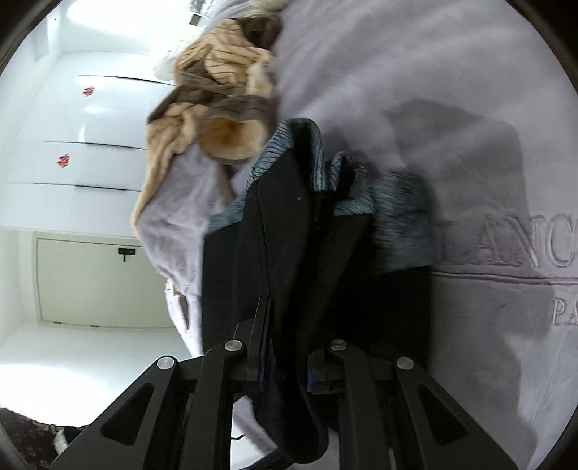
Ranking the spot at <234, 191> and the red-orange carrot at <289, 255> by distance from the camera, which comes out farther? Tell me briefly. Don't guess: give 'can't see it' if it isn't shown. can't see it
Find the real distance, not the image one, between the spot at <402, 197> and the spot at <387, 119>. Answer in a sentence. Measured point to point, the spot at <402, 197> and the spot at <387, 119> are 5.4 centimetres apart.
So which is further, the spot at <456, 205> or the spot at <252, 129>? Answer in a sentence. In this photo, of the spot at <456, 205> and the spot at <252, 129>, the more distant one is the spot at <252, 129>.
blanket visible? Yes.
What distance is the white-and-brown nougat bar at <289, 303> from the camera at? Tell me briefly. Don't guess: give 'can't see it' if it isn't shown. can't see it
